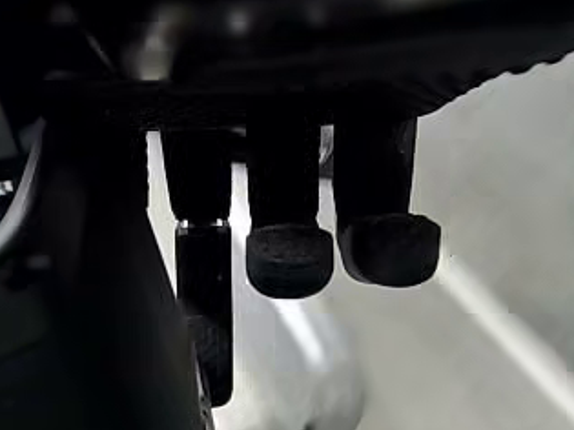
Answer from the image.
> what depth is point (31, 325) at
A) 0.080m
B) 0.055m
B
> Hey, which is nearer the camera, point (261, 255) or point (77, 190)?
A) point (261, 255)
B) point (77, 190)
B
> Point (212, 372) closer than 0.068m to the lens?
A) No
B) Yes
A
